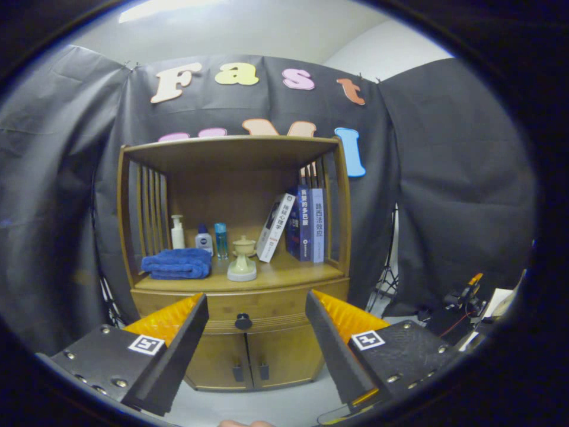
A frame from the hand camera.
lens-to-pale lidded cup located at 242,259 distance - 0.465 m
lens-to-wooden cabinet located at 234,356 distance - 0.389 m
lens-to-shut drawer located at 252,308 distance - 0.395 m
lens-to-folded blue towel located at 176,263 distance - 0.409 m
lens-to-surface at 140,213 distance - 0.417 m
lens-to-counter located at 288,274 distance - 0.487 m
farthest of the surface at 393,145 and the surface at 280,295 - The surface at 393,145
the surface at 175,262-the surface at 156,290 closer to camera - The surface at 156,290
